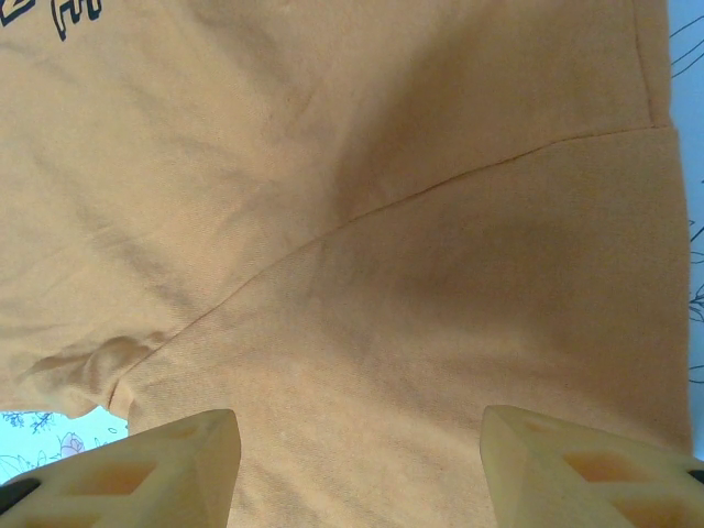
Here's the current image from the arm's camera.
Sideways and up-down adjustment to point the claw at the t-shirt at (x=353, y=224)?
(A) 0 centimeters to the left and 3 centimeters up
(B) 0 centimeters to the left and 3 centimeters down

A

